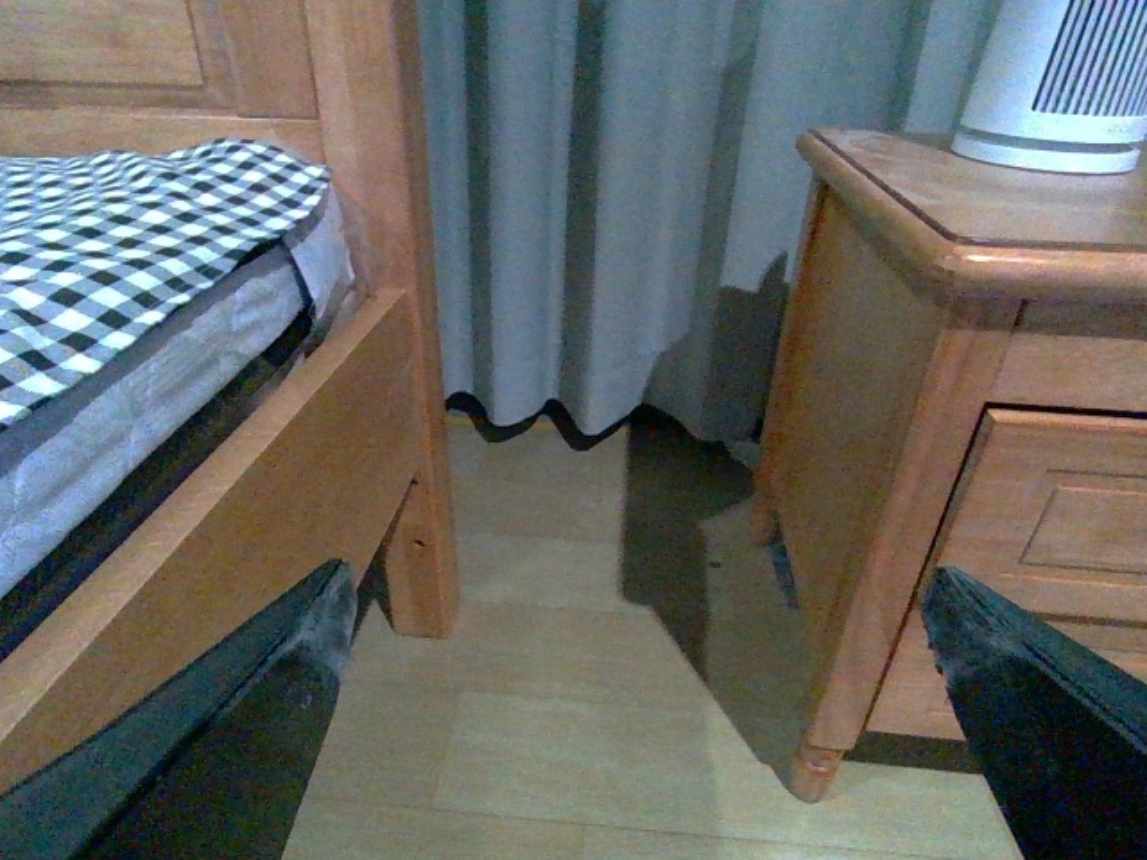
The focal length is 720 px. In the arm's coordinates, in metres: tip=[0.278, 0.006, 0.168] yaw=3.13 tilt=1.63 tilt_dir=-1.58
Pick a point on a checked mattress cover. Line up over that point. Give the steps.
Checked mattress cover: pixel (128, 233)
Spot straight below the gripper: below the image
Gap right in the image ≈ -0.221 m
Gap up in the image ≈ 0.267 m
Image right, in the arm's axes = (cos(yaw), sin(yaw)) = (cos(3.13), sin(3.13)) = (-1.000, 0.012)
Image up, in the arm's axes = (-sin(yaw), cos(yaw)) = (-0.012, -1.000)
Move = gap right · image right + gap up · image up = -0.221 · (-1.000, 0.012) + 0.267 · (-0.012, -1.000) = (0.218, -0.270) m
Goal = tip + move = (0.278, 0.006) + (0.218, -0.270) = (0.496, -0.264) m
Distance to move = √(0.218² + (-0.270)²) = 0.347 m
Lined up before the move (within 0.02 m)? 0.347 ≥ 0.02, so no
